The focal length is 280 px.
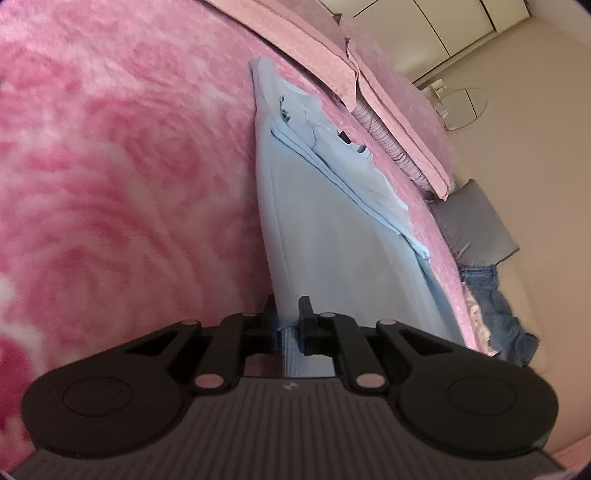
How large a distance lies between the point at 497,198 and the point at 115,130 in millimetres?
1598

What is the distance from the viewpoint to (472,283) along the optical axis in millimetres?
838

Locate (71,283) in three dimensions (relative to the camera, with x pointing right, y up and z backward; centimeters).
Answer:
(-8.2, -1.6, -8.0)

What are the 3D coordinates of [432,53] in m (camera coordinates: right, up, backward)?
(1.070, 1.407, -1.538)

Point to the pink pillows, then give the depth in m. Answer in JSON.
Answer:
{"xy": [402, 122], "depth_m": 0.711}

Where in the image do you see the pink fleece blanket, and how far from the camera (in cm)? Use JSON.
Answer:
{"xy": [122, 166], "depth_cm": 12.3}

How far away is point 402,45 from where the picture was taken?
150.1cm

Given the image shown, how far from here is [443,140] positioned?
0.855 metres

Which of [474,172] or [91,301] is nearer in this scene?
[91,301]

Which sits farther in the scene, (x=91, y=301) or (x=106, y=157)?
(x=106, y=157)

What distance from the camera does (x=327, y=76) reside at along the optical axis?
54.1 cm

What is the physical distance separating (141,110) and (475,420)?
214mm

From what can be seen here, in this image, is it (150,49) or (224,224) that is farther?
(150,49)

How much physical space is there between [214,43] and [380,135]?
600 millimetres

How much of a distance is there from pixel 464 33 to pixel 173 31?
2.285 meters

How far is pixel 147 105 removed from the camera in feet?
0.516

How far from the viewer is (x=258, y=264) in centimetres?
16.5

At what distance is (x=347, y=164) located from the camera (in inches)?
15.06

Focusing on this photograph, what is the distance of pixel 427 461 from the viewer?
32 mm
